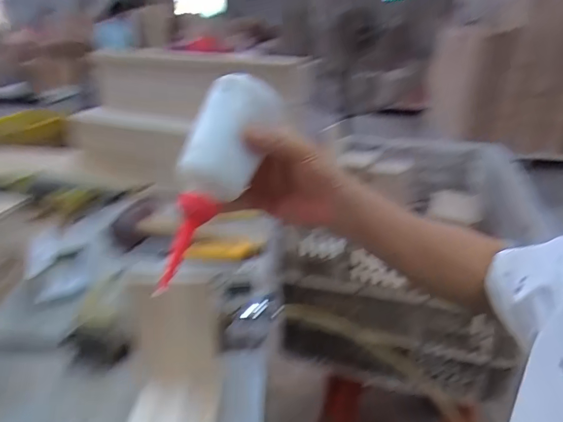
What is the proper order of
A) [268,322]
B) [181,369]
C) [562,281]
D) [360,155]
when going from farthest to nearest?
[360,155] > [268,322] > [181,369] > [562,281]

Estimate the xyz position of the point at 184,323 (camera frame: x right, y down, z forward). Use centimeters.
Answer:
(-12.7, 14.7, 51.2)

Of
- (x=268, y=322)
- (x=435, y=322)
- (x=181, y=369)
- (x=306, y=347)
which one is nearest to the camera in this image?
(x=181, y=369)

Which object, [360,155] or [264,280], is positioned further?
[360,155]

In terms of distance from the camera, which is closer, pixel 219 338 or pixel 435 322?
pixel 219 338

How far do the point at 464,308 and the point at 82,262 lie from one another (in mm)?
615

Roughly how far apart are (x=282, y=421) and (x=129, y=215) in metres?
0.771

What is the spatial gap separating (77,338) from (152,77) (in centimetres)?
62.6

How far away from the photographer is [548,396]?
0.843ft

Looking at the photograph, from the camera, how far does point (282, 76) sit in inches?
32.66

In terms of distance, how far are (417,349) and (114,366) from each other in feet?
1.525

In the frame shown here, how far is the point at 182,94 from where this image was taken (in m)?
0.921

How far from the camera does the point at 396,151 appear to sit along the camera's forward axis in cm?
106.2

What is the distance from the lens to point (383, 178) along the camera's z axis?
96.2cm

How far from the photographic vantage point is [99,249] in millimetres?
695

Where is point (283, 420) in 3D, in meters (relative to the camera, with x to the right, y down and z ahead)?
(0.007, 0.599, 1.122)

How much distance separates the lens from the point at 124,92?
946 millimetres

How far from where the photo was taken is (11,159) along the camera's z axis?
119.4 centimetres

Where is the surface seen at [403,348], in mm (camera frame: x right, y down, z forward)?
(205, 230, 658)

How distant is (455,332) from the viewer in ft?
2.046

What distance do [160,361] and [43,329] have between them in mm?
204

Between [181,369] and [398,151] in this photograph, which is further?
[398,151]
